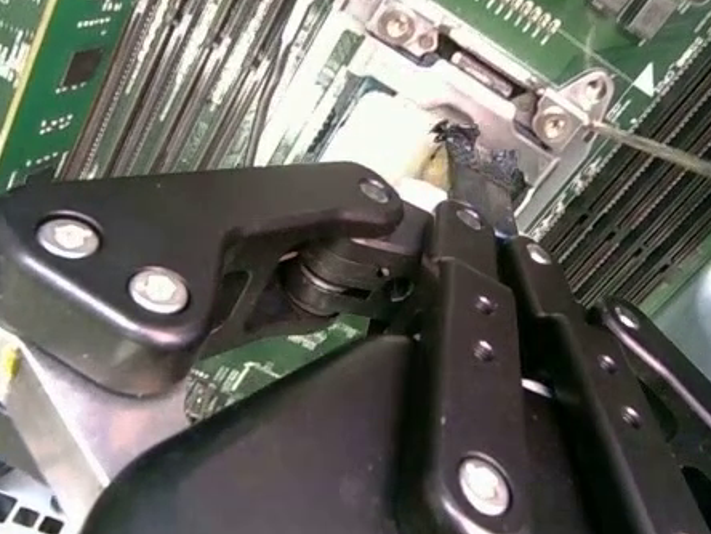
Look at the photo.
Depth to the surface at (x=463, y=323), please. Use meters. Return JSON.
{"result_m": 0.086}
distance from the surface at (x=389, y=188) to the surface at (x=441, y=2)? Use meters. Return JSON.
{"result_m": 0.057}
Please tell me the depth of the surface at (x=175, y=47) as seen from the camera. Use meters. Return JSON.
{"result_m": 0.155}
